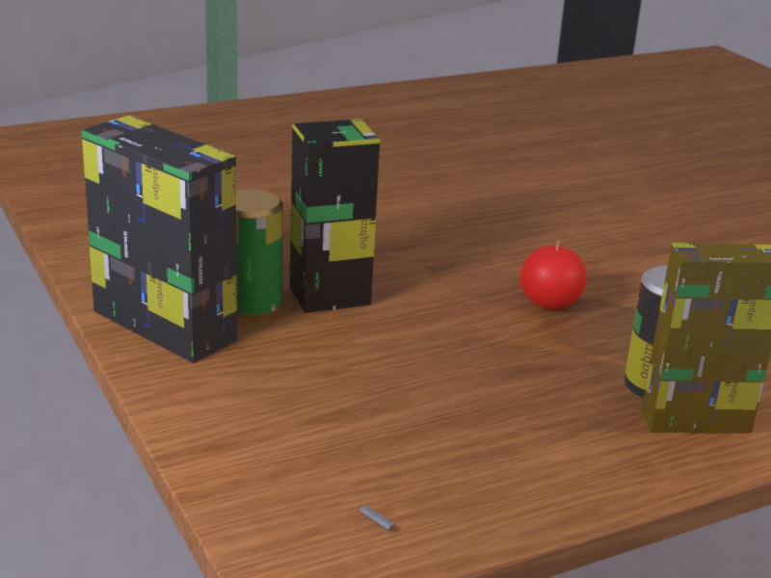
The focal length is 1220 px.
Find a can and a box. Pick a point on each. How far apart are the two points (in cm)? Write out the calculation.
Can: pixel (258, 252), depth ≈ 124.9 cm
Box: pixel (332, 214), depth ≈ 125.7 cm
Difference in the image plane ≈ 8.6 cm
Depth difference = 125.7 - 124.9 = 0.8 cm
Straight-line distance = √(difference in the image plane² + depth difference²) = √(8.6² + 0.8²) = 8.6 cm
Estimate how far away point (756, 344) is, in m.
1.097
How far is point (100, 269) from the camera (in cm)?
124.5
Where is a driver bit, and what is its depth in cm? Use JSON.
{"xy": [377, 518], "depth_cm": 99.4}
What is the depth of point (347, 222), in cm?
126.6
